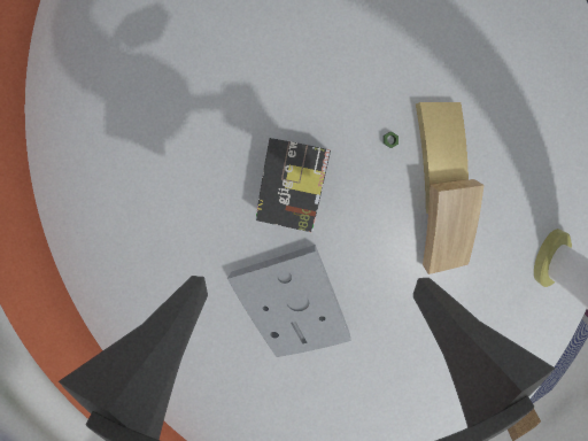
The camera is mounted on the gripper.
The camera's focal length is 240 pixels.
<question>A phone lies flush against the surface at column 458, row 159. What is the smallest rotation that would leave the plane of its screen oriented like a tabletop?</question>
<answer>0 deg</answer>
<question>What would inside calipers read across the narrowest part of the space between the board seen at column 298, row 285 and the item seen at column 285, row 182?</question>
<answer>2.2 centimetres</answer>
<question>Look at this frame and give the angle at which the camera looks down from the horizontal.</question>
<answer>72 deg</answer>
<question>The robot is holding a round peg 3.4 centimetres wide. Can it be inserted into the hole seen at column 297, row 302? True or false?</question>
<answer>false</answer>
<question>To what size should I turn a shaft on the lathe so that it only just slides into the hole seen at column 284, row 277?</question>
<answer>1.4 centimetres</answer>
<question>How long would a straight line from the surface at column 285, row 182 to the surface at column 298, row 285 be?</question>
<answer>10.3 centimetres</answer>
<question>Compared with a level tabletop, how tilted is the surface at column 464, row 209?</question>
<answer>10 deg</answer>
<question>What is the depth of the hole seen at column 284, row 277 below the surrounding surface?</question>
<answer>0.4 centimetres</answer>
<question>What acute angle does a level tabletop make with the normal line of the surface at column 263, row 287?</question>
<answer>90 deg</answer>
